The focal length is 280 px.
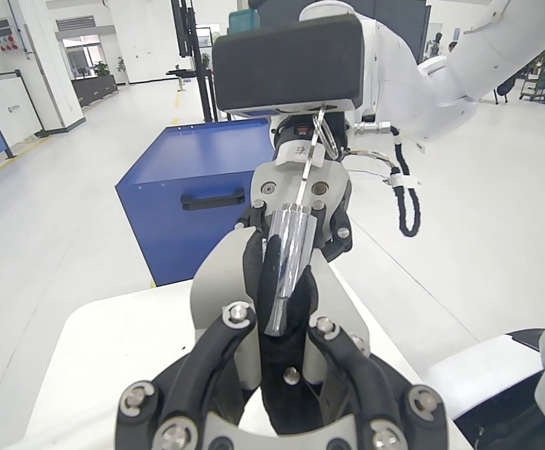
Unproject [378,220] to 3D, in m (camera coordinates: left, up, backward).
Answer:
(-0.796, 0.036, -2.066)

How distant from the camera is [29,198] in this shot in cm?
278.4

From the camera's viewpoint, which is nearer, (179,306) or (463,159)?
(179,306)

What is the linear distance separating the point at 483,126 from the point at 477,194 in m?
2.619

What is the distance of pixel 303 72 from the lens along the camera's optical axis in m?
0.125

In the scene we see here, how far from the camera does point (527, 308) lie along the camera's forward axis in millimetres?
1268

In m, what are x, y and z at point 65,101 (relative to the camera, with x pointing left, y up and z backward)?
(3.596, 2.155, -4.974)

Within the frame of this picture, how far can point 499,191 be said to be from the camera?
7.801 ft

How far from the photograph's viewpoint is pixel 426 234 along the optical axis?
1.883m

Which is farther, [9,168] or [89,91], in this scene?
[89,91]

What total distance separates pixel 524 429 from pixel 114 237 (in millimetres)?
2337

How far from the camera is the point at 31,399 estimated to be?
3.304ft

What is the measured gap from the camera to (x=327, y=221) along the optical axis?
19.0cm

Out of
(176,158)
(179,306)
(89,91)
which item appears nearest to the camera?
(179,306)

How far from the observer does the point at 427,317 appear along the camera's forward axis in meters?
1.271

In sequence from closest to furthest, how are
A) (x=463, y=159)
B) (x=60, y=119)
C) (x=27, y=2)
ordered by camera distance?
(x=463, y=159) < (x=27, y=2) < (x=60, y=119)

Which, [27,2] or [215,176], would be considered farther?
[27,2]

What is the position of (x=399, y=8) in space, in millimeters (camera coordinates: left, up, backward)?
(-1585, 2702, -3540)

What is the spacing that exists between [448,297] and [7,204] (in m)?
3.821

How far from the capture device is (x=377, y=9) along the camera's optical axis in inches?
140.02

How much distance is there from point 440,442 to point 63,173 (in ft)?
13.612

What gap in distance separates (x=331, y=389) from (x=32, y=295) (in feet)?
6.778

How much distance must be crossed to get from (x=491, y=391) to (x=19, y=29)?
6387mm
